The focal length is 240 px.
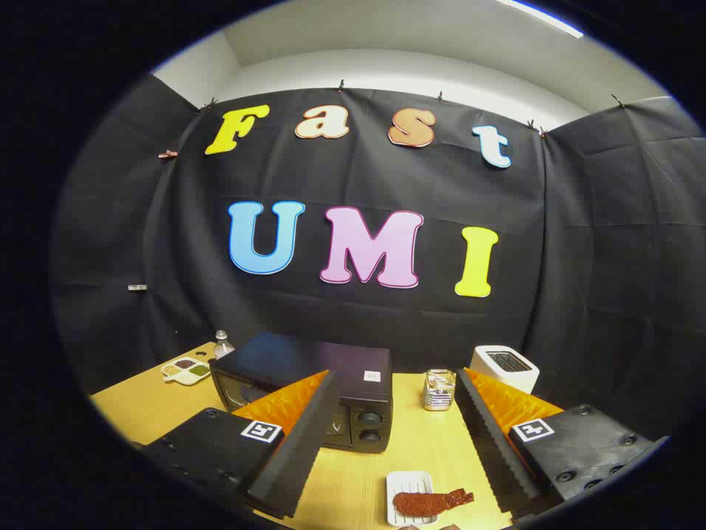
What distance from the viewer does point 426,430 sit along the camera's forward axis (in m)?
0.370

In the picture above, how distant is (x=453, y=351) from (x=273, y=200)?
946mm

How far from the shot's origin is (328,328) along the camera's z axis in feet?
2.733

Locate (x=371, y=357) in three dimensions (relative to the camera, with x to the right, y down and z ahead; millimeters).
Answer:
(30, 196, 417)

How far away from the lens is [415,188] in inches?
32.92

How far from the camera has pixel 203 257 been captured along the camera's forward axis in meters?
0.857

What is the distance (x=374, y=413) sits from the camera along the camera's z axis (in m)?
0.267

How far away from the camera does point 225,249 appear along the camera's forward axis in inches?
34.02

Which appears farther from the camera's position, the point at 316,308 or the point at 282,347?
the point at 316,308

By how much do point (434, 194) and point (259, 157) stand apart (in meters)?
0.732

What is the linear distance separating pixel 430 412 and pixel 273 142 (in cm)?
118.8

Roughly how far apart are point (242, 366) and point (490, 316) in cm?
85.7

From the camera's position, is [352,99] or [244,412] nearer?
[244,412]

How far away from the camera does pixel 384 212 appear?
838mm

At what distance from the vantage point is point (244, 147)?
0.859 metres

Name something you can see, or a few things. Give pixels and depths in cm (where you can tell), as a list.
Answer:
- small glass jar (438, 391)
- bottle (222, 343): 51.7 cm
- wooden table (140, 408)
- black toaster oven (341, 367): 36.9 cm
- white pop-up toaster (505, 367)
- small white ridged plate (412, 481)

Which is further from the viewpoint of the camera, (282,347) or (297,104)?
(297,104)

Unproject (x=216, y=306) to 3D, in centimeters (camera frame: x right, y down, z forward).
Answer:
(-55.8, 17.9, 84.7)
